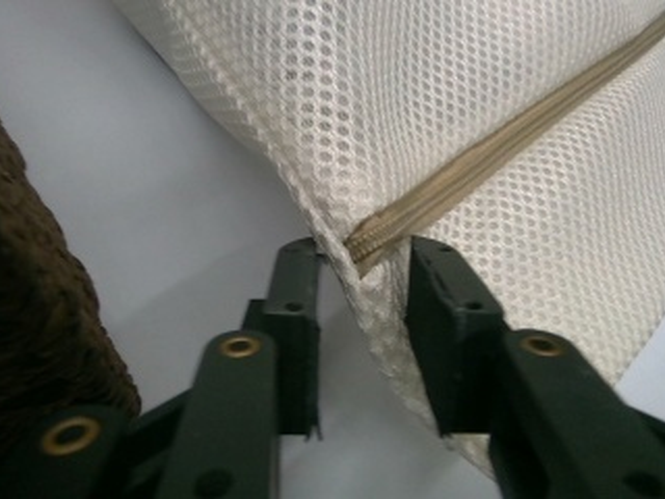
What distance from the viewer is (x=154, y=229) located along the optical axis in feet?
0.460

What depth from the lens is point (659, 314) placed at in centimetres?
15.8

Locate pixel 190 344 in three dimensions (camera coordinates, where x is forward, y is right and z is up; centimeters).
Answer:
(12.3, -3.9, -2.6)

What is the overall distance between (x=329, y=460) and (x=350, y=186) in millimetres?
71

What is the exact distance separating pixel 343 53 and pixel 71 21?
0.485 feet

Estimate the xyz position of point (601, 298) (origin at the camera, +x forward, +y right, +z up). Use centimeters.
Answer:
(13.7, 8.1, -1.5)

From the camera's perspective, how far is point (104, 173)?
148 mm

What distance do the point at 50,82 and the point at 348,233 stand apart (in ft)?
0.465

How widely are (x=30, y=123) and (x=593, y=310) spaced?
0.633ft

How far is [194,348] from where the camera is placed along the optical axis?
123 mm

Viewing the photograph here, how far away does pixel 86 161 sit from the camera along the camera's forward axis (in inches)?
5.88

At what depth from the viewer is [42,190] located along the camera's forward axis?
0.140 m

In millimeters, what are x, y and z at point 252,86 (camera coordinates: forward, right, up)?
(103, -19, 38)

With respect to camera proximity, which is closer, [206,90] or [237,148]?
[206,90]

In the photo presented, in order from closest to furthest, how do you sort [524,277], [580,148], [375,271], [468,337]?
[468,337] < [375,271] < [524,277] < [580,148]

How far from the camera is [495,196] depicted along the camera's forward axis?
13.3 cm

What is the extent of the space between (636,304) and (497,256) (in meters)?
0.061

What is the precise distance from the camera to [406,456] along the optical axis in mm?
120

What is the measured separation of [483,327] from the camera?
0.071 metres

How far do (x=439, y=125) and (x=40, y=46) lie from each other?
0.159 meters

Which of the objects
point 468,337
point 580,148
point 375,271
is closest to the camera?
point 468,337

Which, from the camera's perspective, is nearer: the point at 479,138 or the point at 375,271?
the point at 375,271

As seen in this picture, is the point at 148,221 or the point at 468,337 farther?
the point at 148,221
